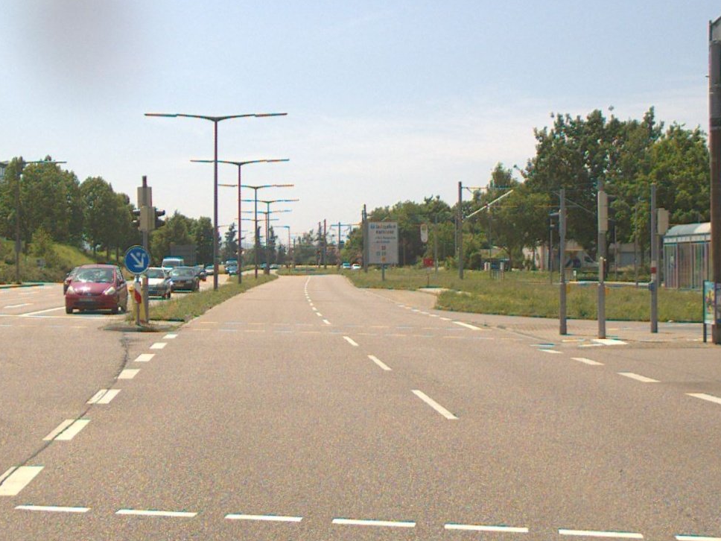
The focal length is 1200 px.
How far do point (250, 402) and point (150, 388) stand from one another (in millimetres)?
2122

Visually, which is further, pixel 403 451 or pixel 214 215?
pixel 214 215

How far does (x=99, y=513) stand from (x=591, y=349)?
17567 millimetres

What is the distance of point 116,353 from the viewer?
68.8 feet

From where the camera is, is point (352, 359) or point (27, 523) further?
point (352, 359)

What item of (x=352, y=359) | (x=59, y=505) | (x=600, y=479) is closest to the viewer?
(x=59, y=505)

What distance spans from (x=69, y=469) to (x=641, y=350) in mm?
16603

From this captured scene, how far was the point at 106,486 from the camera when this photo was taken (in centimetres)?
833

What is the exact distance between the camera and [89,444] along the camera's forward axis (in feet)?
34.0

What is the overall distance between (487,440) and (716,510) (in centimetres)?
314

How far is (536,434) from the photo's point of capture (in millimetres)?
11414

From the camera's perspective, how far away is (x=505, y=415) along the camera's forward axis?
12.8 meters

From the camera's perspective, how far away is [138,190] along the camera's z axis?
31.9 meters

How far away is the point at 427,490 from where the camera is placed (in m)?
8.49

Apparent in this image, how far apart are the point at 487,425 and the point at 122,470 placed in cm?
430

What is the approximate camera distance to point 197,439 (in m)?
10.7

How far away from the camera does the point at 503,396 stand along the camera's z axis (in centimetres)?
1489

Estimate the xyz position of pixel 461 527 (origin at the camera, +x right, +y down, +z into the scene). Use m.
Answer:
(0.60, 1.46, 7.25)

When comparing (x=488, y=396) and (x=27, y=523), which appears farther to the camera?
(x=488, y=396)

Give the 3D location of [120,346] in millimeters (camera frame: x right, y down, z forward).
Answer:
(-4612, 1384, 22919)

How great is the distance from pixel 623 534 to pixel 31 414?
7147 mm

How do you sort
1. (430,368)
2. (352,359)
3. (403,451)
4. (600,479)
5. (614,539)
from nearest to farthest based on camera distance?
(614,539)
(600,479)
(403,451)
(430,368)
(352,359)

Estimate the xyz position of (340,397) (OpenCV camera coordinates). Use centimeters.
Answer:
(-24, 145, 1444)
